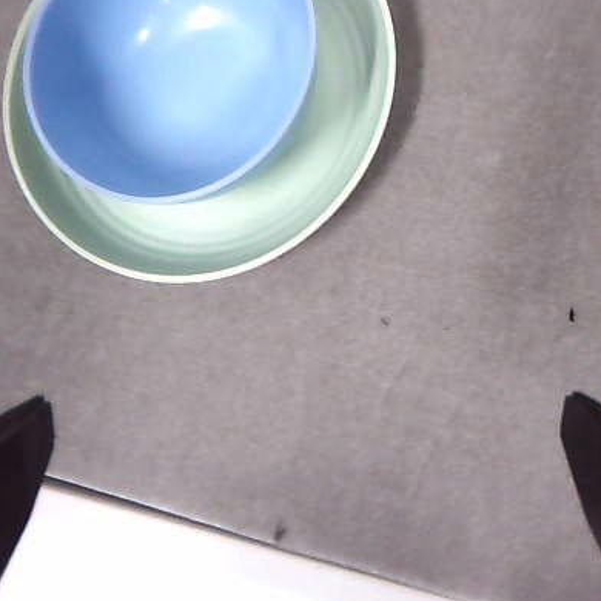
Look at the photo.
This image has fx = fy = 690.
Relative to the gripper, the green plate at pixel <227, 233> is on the left.
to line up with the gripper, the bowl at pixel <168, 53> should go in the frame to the right.
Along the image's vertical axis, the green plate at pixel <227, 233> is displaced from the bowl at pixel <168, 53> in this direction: down.
